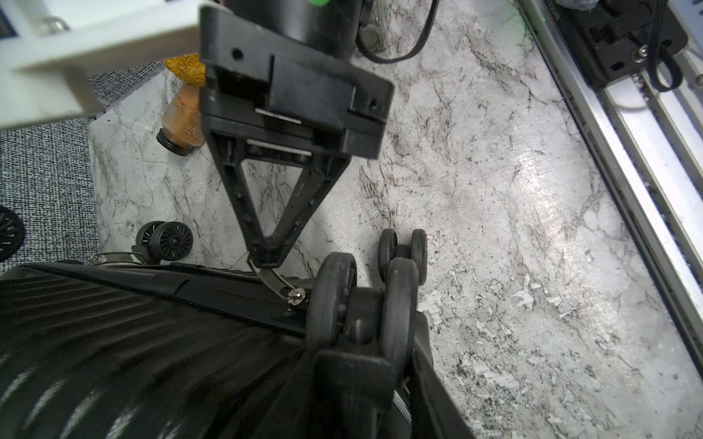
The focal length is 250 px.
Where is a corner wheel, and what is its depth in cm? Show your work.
Location: (399, 304)
Edge pixels: (382, 315), (415, 318)
Size in the image = sqrt((415 - 382)**2 + (318 - 315)**2) = 33 px
True size ~ 1.1 cm
Depth = focal length * true size / size in the image = 250 * 1.1 / 33 = 8.3 cm
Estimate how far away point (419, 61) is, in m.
0.275
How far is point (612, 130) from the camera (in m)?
0.221
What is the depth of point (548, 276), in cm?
22.7
